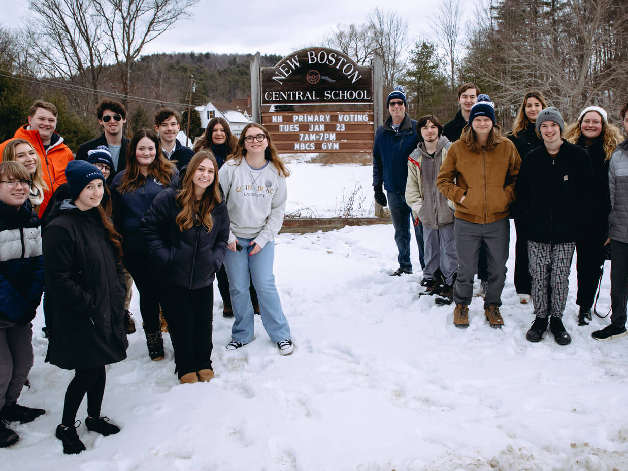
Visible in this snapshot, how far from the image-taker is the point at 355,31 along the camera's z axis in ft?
128

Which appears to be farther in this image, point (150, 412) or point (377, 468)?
point (150, 412)

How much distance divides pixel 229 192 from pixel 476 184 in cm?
217

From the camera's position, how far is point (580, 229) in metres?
3.54

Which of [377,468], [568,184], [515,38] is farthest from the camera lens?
[515,38]

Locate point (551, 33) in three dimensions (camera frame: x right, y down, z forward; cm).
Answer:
(841, -717, 1505)

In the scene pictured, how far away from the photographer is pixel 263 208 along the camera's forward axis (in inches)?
149

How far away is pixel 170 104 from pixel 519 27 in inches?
1252

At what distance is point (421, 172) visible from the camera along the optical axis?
4682 millimetres

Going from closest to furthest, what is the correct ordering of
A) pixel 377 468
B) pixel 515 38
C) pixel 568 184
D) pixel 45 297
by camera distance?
pixel 377 468 → pixel 45 297 → pixel 568 184 → pixel 515 38

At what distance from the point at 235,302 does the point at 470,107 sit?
3294mm

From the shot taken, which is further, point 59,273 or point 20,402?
point 20,402

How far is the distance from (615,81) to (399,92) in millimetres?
14094

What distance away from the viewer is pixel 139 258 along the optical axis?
3636 millimetres

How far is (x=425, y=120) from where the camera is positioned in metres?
4.58

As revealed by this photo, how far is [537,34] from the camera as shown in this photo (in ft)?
53.8

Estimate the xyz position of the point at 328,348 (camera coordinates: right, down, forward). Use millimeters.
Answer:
(129, 983, 3826)

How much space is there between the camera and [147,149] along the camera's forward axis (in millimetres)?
3555

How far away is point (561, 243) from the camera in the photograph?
3.58m

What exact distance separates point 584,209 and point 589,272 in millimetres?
718

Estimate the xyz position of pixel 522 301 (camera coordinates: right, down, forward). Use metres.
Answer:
(2.18, 0.69, 4.45)

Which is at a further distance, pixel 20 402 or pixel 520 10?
pixel 520 10

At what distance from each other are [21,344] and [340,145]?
20.9 feet
